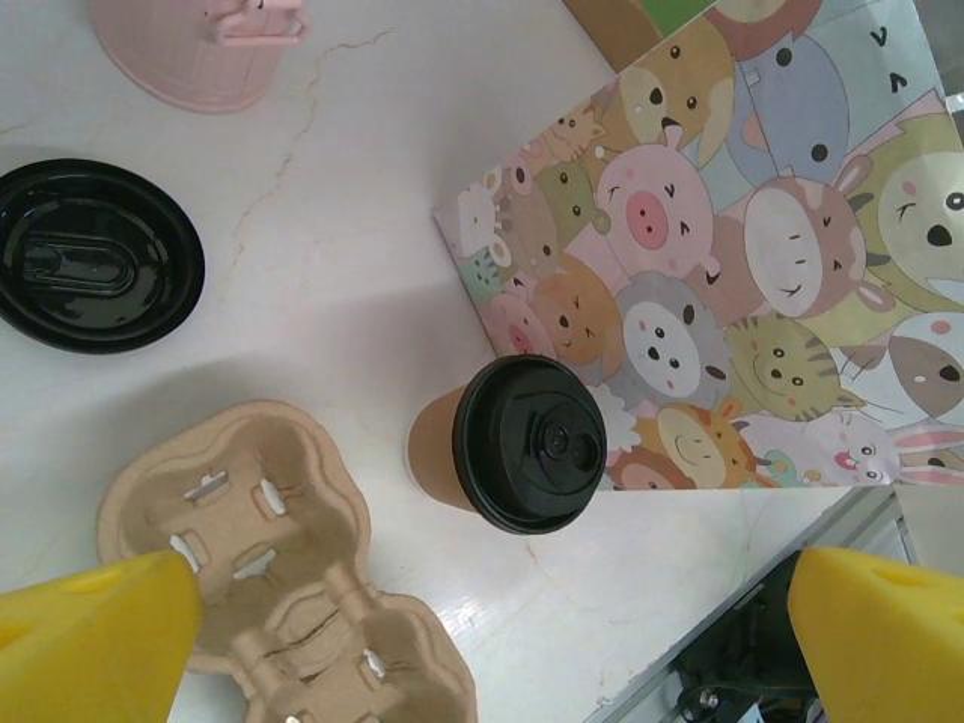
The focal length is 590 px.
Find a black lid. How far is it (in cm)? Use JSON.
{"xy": [101, 256], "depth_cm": 27.7}
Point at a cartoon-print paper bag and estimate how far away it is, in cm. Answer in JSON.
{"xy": [728, 237], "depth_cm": 24.4}
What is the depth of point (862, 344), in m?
0.221
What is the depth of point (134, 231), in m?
0.288
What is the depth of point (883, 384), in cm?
22.1
